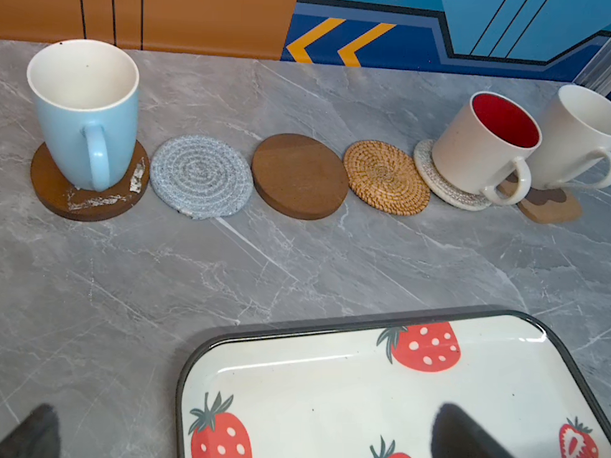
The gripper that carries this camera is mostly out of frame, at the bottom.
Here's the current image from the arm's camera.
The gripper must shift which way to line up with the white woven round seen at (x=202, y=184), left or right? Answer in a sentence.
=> I'd say left.
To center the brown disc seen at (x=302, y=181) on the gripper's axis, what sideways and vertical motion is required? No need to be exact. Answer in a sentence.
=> The sideways and vertical offset from the gripper's axis to the brown disc seen at (x=302, y=181) is 0.06 metres to the right and 0.11 metres down.
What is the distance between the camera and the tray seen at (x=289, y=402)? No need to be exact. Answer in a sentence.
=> It's 0.32 metres away.
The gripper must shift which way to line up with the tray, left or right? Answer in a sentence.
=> I'm going with right.
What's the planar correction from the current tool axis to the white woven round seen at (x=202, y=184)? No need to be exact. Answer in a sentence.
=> It's 0.04 metres to the left and 0.10 metres down in the gripper's frame.
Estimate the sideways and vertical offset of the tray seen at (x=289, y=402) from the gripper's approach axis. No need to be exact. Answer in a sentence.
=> The sideways and vertical offset from the gripper's axis to the tray seen at (x=289, y=402) is 0.03 metres to the right and 0.19 metres down.
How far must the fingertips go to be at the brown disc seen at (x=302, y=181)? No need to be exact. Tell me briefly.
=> approx 0.37 metres
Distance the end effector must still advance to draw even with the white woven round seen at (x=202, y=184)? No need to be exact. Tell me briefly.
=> Approx. 0.32 metres.
